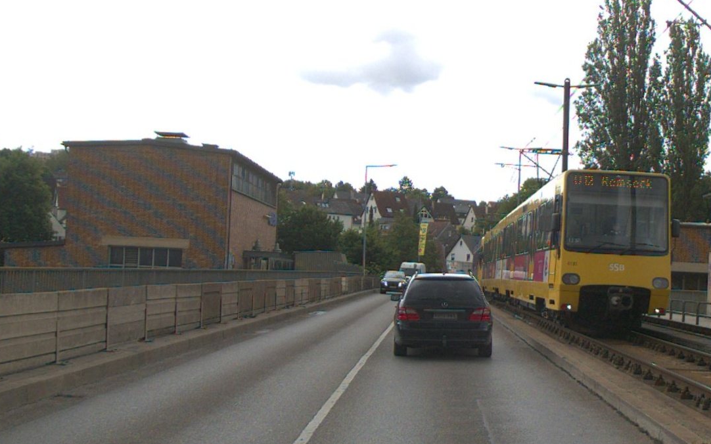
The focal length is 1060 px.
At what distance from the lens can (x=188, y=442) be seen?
9653 mm

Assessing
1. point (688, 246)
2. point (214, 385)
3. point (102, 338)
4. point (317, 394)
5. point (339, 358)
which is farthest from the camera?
point (688, 246)

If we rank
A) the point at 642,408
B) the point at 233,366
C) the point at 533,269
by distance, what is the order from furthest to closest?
1. the point at 533,269
2. the point at 233,366
3. the point at 642,408

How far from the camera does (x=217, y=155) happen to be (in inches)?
2901

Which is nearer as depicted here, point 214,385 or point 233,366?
point 214,385

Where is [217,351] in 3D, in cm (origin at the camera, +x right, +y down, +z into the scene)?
(-259, 233, 2029)

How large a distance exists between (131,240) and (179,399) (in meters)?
62.3

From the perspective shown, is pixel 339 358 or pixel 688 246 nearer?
pixel 339 358

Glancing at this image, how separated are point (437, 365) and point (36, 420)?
818 cm

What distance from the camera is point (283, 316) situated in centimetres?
3091

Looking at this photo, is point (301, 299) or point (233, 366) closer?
point (233, 366)

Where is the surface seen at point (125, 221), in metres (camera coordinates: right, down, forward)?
(-15.53, 0.01, 73.98)

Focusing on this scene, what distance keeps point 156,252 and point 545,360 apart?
57757 mm

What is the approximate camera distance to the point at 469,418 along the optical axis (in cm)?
1138

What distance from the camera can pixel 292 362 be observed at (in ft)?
59.3

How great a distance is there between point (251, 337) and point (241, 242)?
53.8 metres

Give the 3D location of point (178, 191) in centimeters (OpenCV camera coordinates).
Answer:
(-1194, -195, 7380)

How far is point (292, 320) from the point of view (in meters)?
32.6

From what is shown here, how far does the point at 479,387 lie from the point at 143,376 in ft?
15.8

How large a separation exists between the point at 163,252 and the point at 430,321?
5834 centimetres

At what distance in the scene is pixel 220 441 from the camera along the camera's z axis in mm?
9744

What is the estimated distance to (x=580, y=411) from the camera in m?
11.7

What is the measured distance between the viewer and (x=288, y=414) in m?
11.5
